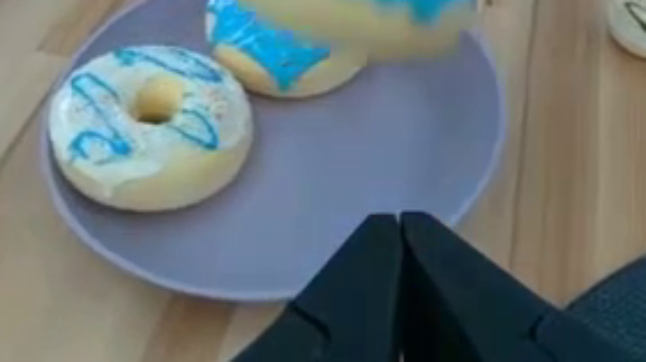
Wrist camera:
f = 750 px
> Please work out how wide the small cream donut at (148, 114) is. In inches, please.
The small cream donut at (148, 114): about 3.2 inches.
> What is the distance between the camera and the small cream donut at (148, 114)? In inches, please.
It's 12.3 inches away.
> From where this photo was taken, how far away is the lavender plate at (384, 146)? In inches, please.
Close to 13.0 inches.
